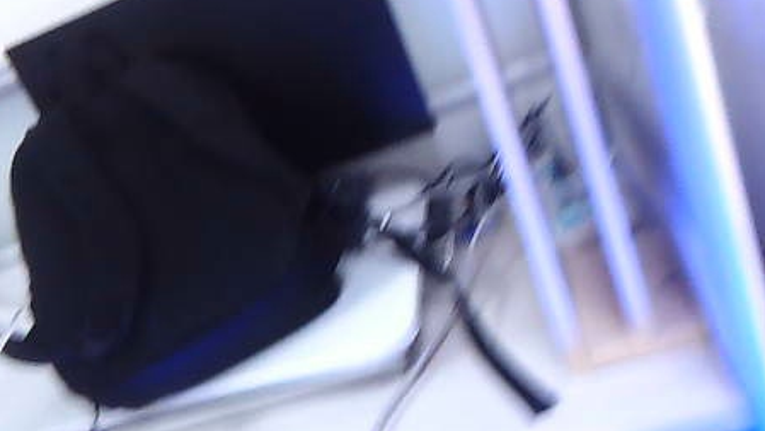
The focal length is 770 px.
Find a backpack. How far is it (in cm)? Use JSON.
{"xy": [179, 246], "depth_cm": 87.2}
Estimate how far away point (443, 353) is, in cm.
84.0
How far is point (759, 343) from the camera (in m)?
0.56
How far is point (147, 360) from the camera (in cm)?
84.3
